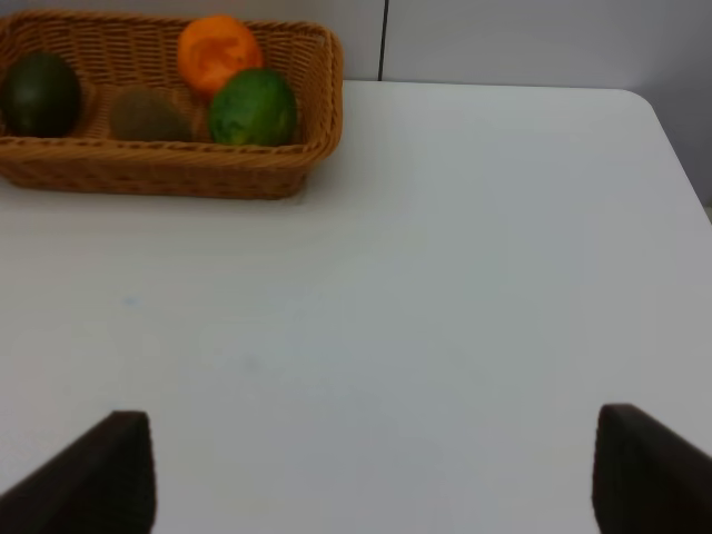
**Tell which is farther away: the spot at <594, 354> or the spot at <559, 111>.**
spot at <559, 111>

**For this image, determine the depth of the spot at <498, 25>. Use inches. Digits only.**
24.7

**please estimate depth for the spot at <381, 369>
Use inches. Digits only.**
17.4

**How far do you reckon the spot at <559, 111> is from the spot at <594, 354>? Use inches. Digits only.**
11.1

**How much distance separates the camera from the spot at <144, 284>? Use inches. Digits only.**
18.9

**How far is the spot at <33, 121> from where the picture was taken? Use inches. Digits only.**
21.2

